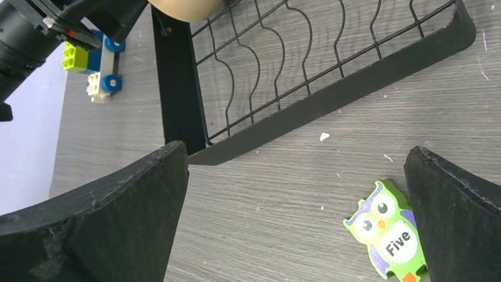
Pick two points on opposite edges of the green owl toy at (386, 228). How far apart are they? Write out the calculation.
Real size: about 6.4 cm
Edge pixels: (365, 199), (420, 275)
Apparent size = sqrt((420 - 365)^2 + (275 - 199)^2) = 94 px
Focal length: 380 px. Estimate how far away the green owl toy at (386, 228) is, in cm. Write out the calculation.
Distance from the camera = focal length * real size / apparent size = 380 * 6.4 / 94 = 25.9 cm
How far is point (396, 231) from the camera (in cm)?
27.5
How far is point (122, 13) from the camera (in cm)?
38.2
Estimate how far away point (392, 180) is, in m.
0.302
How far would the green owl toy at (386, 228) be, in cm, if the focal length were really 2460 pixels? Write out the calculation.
Distance from the camera = focal length * real size / apparent size = 2460 * 6.4 / 94 = 167.5 cm
